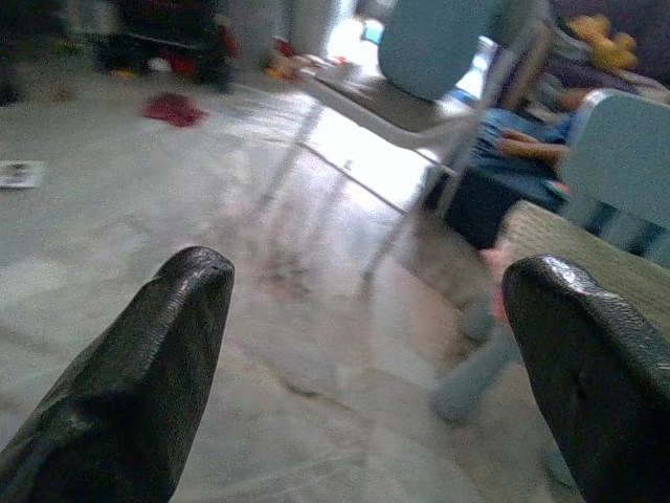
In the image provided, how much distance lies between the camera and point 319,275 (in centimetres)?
115.6

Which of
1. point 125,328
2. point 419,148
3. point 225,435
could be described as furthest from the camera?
point 419,148

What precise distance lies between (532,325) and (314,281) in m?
1.052

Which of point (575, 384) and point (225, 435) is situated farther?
point (225, 435)

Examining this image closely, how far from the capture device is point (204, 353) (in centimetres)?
8.3

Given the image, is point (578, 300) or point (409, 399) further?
point (409, 399)

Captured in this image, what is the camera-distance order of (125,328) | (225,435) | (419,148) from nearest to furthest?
(125,328)
(225,435)
(419,148)

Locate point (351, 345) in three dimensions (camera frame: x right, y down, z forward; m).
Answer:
(0.026, 0.215, 1.013)

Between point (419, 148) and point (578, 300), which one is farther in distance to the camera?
point (419, 148)

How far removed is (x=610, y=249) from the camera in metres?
0.805

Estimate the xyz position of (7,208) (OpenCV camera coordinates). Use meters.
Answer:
(-0.829, -0.118, 1.050)

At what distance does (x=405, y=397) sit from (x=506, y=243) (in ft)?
1.363

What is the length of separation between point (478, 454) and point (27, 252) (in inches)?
43.20

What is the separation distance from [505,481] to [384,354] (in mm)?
353

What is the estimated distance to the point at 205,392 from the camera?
88 mm

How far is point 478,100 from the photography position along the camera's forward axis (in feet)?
3.618

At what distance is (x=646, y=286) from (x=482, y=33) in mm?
682

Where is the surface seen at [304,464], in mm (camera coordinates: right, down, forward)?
(-70, 402, 816)

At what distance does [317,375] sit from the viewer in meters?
0.940

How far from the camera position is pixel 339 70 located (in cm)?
113.8

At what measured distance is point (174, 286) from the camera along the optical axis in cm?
7.6

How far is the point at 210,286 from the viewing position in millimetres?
85
